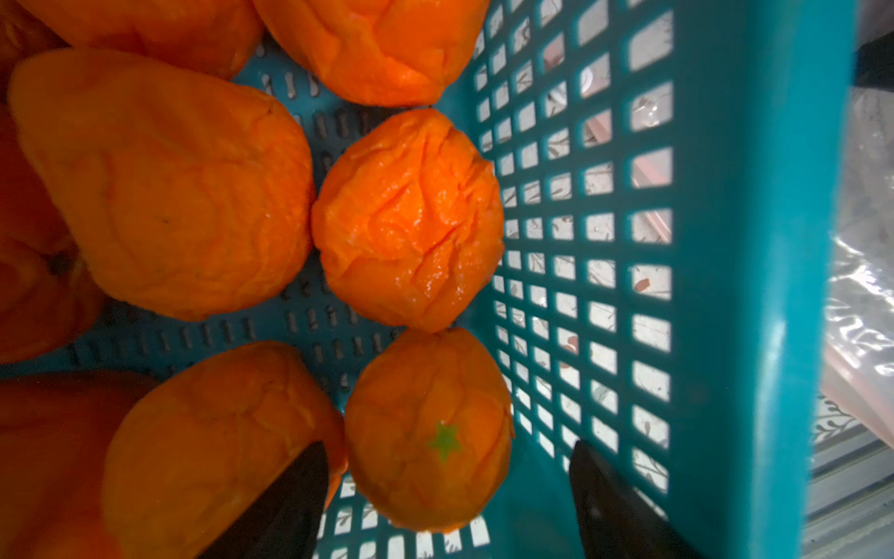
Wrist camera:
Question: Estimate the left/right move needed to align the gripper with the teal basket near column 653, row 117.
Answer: 3.7 centimetres to the right

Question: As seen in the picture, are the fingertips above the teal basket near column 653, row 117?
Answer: Nope

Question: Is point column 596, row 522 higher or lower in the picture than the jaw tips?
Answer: Lower

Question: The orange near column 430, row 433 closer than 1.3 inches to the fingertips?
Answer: Yep

